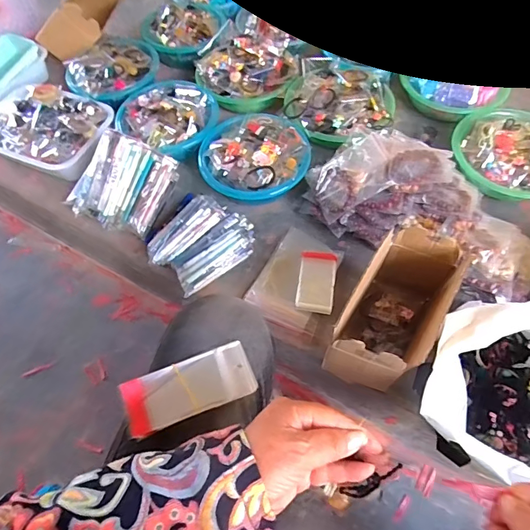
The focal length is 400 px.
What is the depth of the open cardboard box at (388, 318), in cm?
62.2
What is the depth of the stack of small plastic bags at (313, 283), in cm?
74.3
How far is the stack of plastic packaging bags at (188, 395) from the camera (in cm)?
39.2
